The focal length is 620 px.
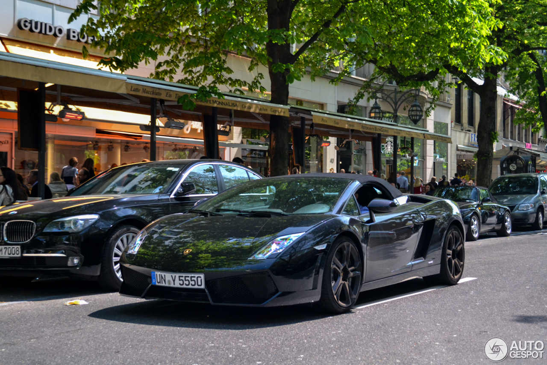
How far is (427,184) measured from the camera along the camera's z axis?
2331cm

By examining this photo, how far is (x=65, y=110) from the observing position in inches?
495

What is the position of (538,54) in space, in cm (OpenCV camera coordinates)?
(1099, -529, 2589)

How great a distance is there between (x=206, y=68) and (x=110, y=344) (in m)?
10.4

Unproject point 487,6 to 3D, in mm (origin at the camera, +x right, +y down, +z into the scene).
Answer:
(5309, -4351, 15477)

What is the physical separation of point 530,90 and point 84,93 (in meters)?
24.0

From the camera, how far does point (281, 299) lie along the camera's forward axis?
16.1 feet

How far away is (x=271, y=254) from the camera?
495 centimetres

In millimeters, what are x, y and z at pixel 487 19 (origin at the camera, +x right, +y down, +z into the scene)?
(5312, -4043, 15516)

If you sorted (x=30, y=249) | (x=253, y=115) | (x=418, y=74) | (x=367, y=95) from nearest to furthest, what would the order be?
(x=30, y=249) → (x=253, y=115) → (x=418, y=74) → (x=367, y=95)

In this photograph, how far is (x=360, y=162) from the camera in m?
29.5

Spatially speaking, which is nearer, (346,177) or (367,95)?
(346,177)

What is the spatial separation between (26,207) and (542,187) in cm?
1663

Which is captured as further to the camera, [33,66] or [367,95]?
[367,95]

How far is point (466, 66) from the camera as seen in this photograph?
2030cm

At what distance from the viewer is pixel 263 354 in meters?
4.14

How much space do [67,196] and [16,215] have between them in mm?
1060

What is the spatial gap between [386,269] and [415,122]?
17640 millimetres

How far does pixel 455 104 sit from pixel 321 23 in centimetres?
2802

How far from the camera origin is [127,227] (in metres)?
6.93

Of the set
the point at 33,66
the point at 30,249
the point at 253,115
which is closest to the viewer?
the point at 30,249

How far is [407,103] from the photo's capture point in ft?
105
